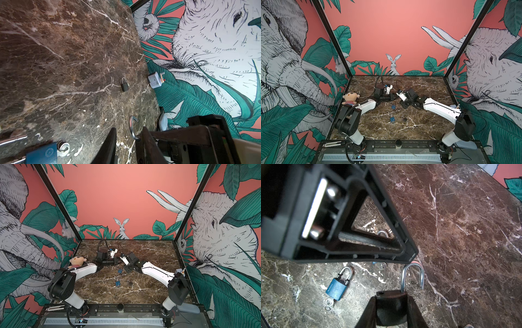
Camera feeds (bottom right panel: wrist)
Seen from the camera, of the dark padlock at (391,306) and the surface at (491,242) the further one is the surface at (491,242).
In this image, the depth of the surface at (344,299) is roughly 22.0 centimeters.
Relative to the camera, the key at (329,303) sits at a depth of 21.6 centimeters.
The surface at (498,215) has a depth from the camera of 26.9 centimeters.
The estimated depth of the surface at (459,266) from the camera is 24.1 centimeters.
